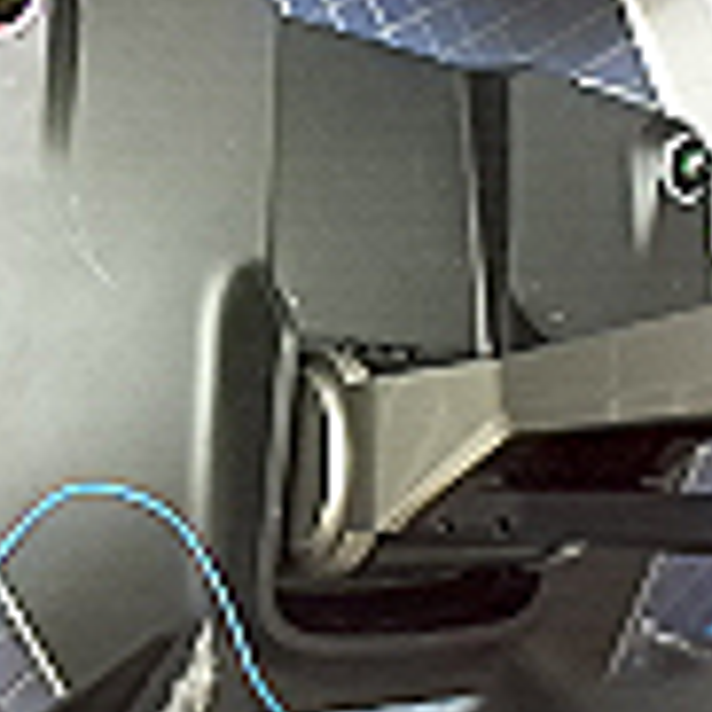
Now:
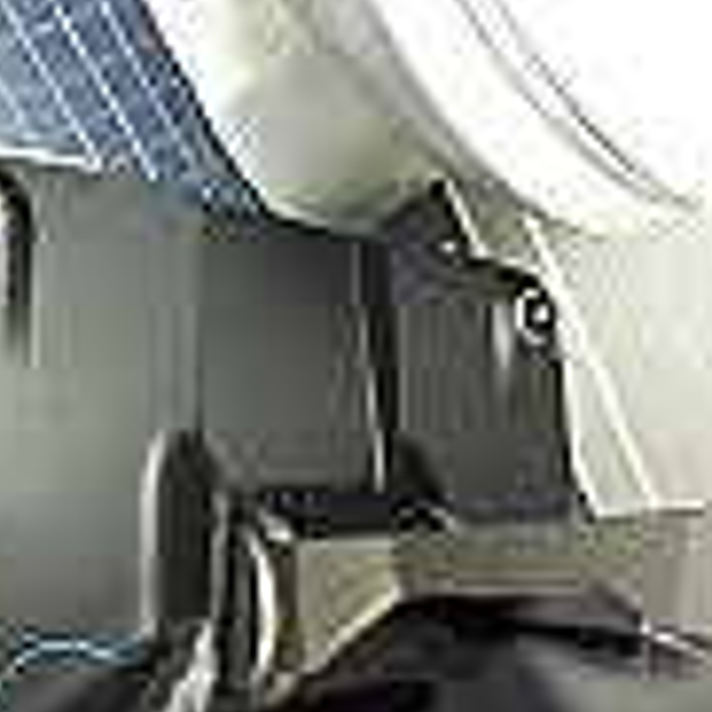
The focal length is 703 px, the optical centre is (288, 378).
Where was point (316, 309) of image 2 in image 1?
[415, 146]
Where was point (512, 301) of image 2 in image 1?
[659, 147]
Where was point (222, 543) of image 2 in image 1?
[288, 392]
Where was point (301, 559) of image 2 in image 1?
[380, 396]
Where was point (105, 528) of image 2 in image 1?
[154, 365]
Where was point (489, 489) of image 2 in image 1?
hidden
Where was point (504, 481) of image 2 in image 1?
hidden
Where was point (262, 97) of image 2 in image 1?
out of view
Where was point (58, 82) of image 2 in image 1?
out of view
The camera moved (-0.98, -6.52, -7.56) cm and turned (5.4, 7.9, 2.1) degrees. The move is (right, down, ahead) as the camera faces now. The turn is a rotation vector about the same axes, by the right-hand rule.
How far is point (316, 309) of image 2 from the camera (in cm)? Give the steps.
Match in image 1: (415, 146)
Lens distortion: small
Corrected for the turn = (415, 146) rotated by (-5.4, -7.9, -2.1) degrees = (308, 218)
Parallax in y = 218 − 309 = -91 px
Pixels from centre = 218 − 378 = -160 px
Depth = (focal length × move down − pixels from centre × move ahead) / parallax = (703 × (-6.52) − (-160) × (-7.56)) / (-91) = (-4583.56 − 1209.6) / (-91) = -5793.16 / (-91) = 63.7 cm
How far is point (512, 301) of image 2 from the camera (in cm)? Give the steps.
Match in image 1: (659, 147)
Lens distortion: small
Corrected for the turn = (659, 147) rotated by (-5.4, -7.9, -2.1) degrees = (529, 219)
Parallax in y = 219 − 301 = -82 px
Pixels from centre = 219 − 378 = -159 px
Depth = (focal length × move down − pixels from centre × move ahead) / parallax = (703 × (-6.52) − (-159) × (-7.56)) / (-82) = (-4583.56 − 1202.04) / (-82) = -5785.6 / (-82) = 70.6 cm
